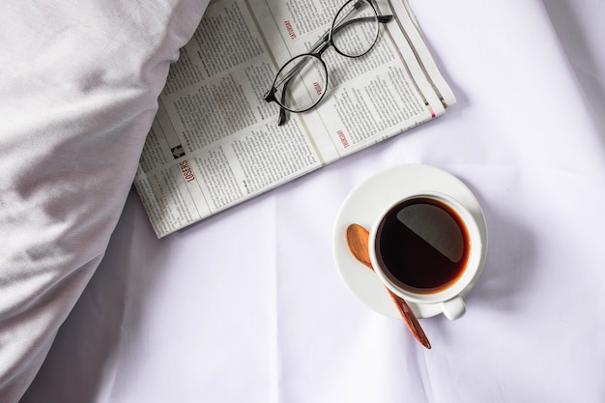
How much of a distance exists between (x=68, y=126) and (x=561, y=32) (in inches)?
20.1

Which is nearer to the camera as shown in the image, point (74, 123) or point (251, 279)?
point (74, 123)

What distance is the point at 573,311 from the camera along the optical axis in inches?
21.6

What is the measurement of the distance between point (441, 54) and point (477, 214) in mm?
177

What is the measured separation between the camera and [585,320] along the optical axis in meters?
0.55

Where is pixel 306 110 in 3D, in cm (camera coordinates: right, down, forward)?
(0, -10, 58)

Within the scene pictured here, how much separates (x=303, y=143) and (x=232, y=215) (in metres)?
0.11

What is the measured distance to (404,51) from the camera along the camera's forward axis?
576mm

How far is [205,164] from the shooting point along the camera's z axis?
0.59 meters

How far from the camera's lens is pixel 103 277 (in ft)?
1.96

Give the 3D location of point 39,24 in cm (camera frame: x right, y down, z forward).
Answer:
(-24, -16, 48)

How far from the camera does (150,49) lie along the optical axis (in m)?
0.50

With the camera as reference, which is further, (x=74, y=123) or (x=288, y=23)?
(x=288, y=23)

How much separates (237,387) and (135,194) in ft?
0.78

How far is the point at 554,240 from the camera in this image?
1.83 feet

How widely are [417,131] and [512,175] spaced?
107 millimetres

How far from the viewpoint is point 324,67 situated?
0.58 meters

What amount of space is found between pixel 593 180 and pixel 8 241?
1.87ft

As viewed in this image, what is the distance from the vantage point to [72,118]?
19.1 inches

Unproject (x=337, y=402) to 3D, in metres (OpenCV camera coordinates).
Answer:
(0.04, 0.21, 0.57)
